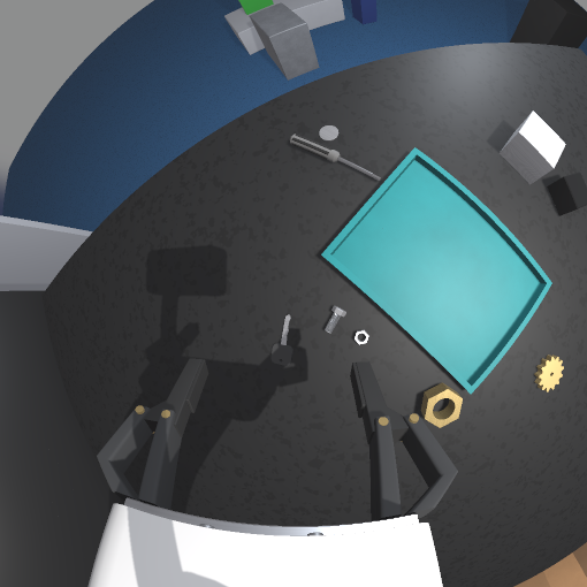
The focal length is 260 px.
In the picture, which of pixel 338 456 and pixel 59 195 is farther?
pixel 59 195

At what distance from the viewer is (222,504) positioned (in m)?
0.306

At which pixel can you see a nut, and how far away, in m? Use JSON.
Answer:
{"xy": [444, 413], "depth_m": 0.225}

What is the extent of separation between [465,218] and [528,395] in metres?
0.222

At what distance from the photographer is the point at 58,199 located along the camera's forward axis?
1.650 meters

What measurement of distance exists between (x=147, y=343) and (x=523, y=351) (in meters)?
0.475

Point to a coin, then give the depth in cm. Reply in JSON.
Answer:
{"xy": [328, 132], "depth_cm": 26.1}

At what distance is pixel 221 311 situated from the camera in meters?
0.296

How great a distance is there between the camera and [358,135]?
25.5cm

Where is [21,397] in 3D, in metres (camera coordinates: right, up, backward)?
(-0.545, -0.201, -0.293)

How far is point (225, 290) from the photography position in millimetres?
295

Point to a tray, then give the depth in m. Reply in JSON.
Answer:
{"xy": [441, 267], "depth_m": 0.234}

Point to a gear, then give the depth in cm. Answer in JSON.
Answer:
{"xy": [549, 372], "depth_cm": 19.0}

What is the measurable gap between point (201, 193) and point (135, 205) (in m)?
0.128

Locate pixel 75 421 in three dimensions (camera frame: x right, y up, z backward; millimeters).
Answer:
(-485, -278, -393)

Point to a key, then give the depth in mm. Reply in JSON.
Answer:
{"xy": [282, 347], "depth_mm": 275}

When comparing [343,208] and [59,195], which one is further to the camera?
[59,195]

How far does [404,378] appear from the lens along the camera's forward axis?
246mm

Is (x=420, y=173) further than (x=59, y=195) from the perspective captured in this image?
No

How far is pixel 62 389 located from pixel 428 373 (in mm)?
685

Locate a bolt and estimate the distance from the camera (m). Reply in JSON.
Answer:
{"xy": [335, 318], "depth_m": 0.255}

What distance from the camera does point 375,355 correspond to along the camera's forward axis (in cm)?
25.4

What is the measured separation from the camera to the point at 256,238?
285mm
